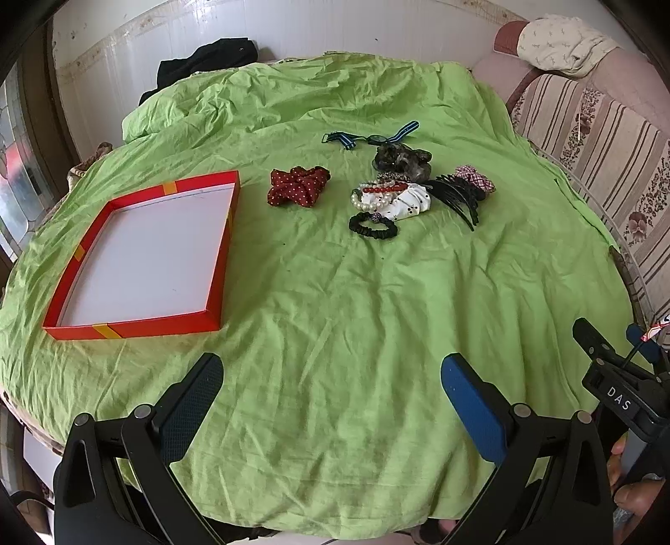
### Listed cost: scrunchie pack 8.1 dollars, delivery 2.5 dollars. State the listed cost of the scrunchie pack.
The scrunchie pack is listed at 8.1 dollars.

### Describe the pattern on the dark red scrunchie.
It has small white polka dots.

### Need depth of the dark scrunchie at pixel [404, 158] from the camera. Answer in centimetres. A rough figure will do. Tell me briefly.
34 centimetres or so.

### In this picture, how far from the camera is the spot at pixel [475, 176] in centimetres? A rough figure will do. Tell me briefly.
32 centimetres, roughly.

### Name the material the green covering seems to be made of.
woven fabric

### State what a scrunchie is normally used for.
tying back hair

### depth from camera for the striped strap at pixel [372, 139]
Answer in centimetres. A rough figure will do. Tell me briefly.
49 centimetres, roughly.

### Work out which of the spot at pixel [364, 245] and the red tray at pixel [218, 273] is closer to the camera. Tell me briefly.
The red tray at pixel [218, 273] is closer.

